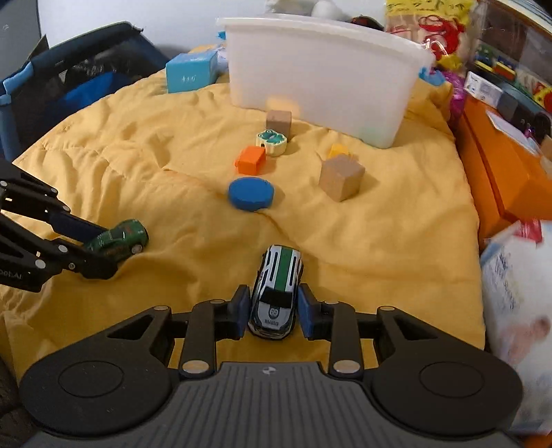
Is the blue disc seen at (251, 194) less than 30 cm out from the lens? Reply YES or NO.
YES
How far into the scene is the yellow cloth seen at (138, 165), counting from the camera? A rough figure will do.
It's 24 cm away.
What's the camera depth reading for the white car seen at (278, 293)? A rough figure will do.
The camera is 14 cm from the white car seen at (278, 293).
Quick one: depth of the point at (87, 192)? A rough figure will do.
It's about 21 cm away.
